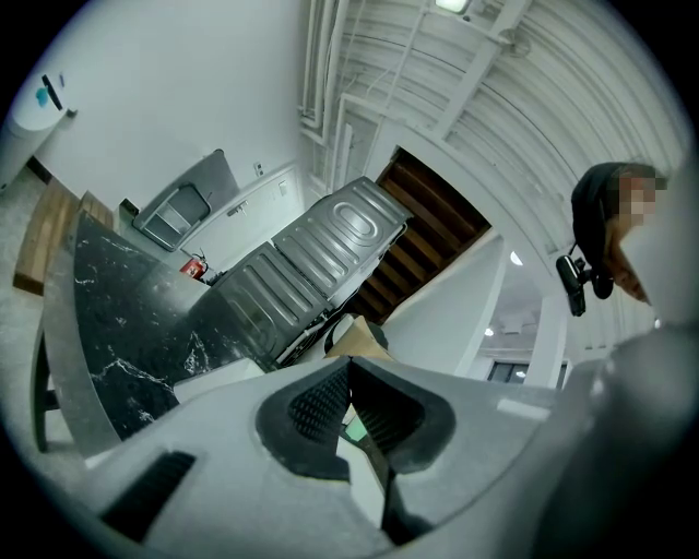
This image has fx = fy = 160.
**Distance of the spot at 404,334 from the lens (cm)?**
168.8

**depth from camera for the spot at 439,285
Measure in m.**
1.904

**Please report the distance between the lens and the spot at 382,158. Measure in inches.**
60.6

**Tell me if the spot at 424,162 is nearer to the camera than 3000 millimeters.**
Yes

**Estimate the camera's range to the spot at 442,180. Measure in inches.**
56.2

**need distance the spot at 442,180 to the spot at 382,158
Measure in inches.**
26.6

